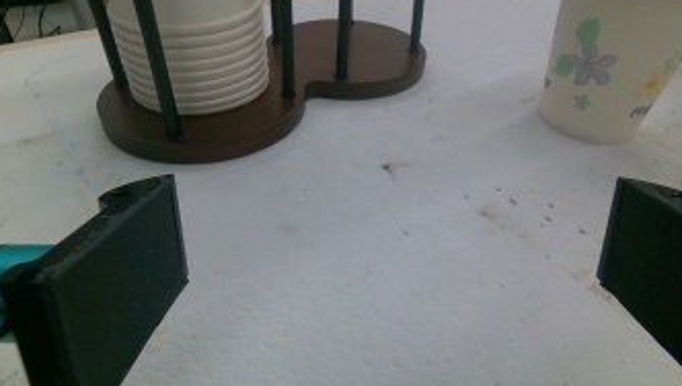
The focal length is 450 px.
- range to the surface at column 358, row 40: 12 inches
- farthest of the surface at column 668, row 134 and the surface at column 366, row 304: the surface at column 668, row 134
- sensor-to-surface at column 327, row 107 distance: 10 inches
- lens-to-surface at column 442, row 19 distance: 15 inches
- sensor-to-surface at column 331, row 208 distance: 7 inches
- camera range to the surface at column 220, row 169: 8 inches
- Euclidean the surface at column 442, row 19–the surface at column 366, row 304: 12 inches
